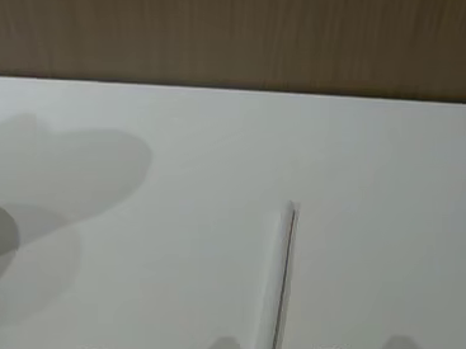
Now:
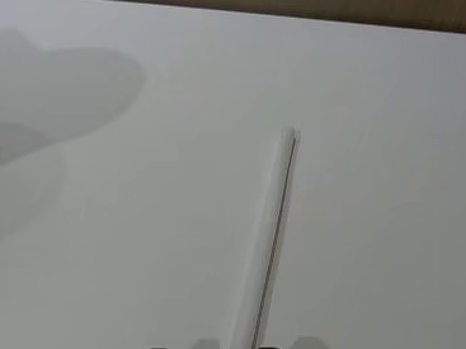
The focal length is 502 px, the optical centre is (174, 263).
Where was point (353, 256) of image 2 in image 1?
[355, 324]
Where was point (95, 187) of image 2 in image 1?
[110, 264]
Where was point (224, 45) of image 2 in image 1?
[224, 122]
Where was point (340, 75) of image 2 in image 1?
[334, 147]
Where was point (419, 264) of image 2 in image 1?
[419, 329]
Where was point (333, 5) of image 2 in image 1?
[324, 81]
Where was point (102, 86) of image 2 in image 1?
[113, 166]
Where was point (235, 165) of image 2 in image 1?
[240, 238]
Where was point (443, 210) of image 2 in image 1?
[439, 274]
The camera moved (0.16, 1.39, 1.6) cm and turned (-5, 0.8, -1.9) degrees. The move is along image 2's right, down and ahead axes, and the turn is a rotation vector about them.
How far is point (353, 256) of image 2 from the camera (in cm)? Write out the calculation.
Match in image 1: (355, 324)
Lens distortion: small
With the camera's turn undone = (355, 324) rotated by (5, -0.8, 1.9) degrees = (344, 285)
Disparity in y = 285 - 256 = 29 px
Pixels from centre = 285 - 263 = 22 px
Depth = (focal length * move down - pixels from centre * move ahead) / disparity = (502 * 1.39 - 22 * 1.6) / 29 = (697.78 - 35.2) / 29 = 662.58 / 29 = 22.8 cm
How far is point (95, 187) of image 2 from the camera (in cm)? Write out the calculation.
Match in image 1: (110, 264)
Lens distortion: small
With the camera's turn undone = (110, 264) rotated by (5, -0.8, 1.9) degrees = (103, 218)
Disparity in y = 218 - 187 = 31 px
Pixels from centre = 218 - 263 = -45 px
Depth = (focal length * move down - pixels from centre * move ahead) / disparity = (502 * 1.39 - (-45) * 1.6) / 31 = (697.78 - (-72)) / 31 = 769.78 / 31 = 24.8 cm
